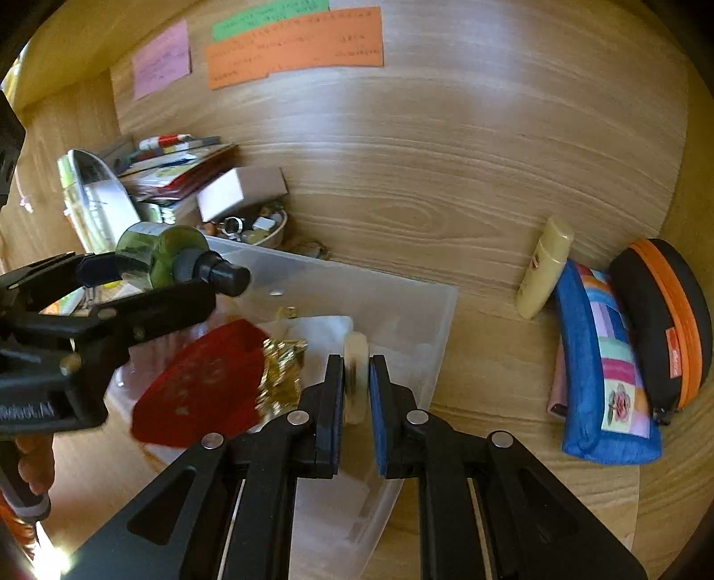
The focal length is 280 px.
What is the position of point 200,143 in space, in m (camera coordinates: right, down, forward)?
(-0.177, -0.178, 0.249)

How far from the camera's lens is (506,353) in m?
0.216

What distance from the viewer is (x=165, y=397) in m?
0.101

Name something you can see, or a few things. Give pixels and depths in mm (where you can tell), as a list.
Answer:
- black-and-orange case (665,321)
- yellow lotion bottle (544,267): 198 mm
- small cream tube (355,379): 114 mm
- blue patchwork pouch (602,370)
- red pouch (201,383): 107 mm

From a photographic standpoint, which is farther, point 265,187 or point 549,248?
point 265,187

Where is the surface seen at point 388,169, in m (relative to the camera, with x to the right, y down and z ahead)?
(0.035, -0.123, 0.244)

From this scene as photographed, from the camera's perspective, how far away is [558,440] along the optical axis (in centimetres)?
14.9

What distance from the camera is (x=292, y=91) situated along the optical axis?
0.213m

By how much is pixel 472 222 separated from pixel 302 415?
24.2 centimetres

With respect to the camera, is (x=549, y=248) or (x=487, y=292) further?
(x=487, y=292)

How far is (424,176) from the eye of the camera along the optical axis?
23.6cm

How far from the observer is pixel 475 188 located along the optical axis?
8.86 inches

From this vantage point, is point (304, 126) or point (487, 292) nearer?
point (304, 126)

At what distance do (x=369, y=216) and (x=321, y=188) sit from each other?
0.061 m

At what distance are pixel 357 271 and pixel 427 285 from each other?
0.046m

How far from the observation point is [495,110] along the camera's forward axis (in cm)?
17.0

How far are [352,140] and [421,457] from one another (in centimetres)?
25.9

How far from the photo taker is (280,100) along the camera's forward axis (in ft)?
0.732
